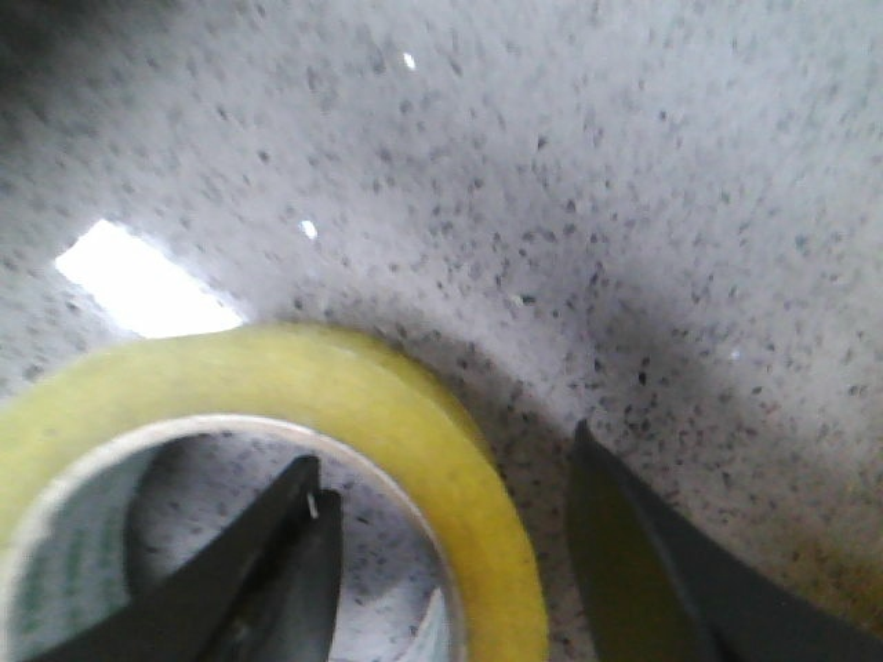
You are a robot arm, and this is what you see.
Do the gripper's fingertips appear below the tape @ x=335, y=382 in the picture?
yes
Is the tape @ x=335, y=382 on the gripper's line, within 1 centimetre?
no
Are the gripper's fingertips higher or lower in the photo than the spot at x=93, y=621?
higher
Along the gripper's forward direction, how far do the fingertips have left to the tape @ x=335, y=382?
0.2 inches
